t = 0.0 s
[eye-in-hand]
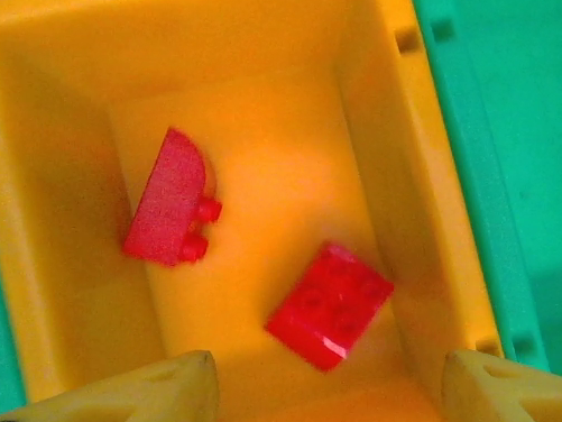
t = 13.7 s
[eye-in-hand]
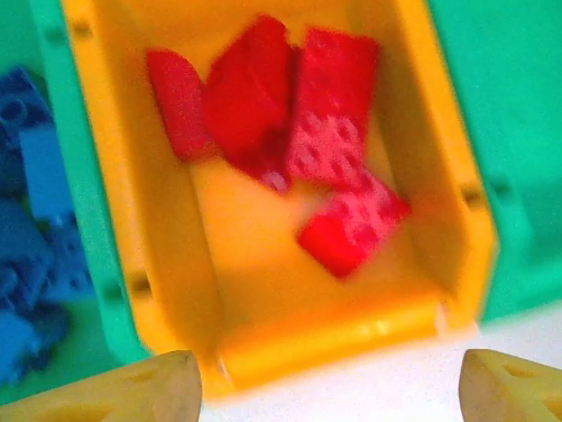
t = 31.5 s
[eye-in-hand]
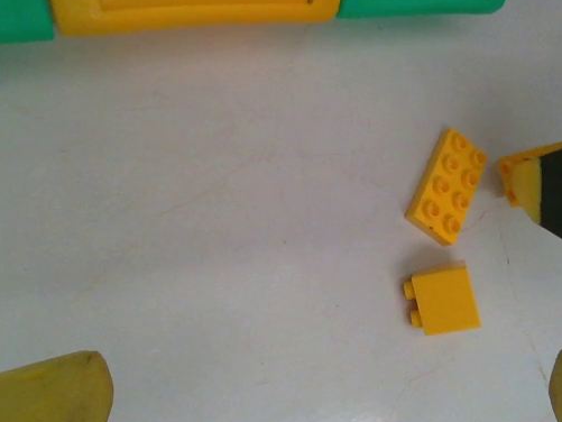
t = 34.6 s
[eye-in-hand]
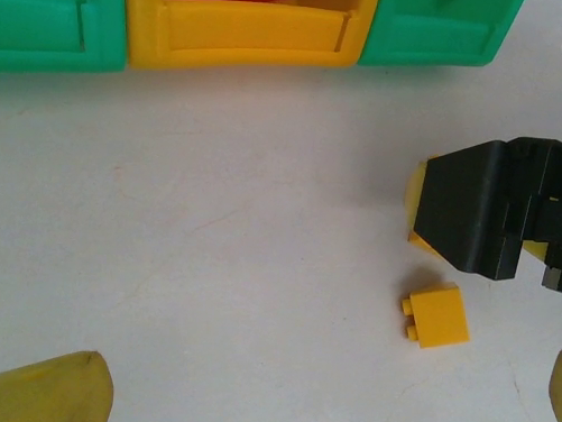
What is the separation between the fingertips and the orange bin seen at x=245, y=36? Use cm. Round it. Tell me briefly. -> Roughly 16 centimetres.
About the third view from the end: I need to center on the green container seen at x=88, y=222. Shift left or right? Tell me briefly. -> The green container seen at x=88, y=222? left.
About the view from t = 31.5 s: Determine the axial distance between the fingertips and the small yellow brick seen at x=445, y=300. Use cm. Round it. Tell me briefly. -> That'd be 12 centimetres.
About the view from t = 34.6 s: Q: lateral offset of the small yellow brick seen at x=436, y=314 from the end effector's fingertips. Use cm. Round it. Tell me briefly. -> It's 6 centimetres to the right.
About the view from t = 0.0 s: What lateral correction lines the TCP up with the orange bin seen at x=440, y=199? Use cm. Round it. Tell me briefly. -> 3 centimetres to the right, more or less.
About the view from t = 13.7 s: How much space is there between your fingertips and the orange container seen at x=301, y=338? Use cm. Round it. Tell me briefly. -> I'd put it at 8 centimetres.
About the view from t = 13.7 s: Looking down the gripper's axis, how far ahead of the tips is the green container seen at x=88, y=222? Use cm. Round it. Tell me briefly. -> 6 centimetres forward.
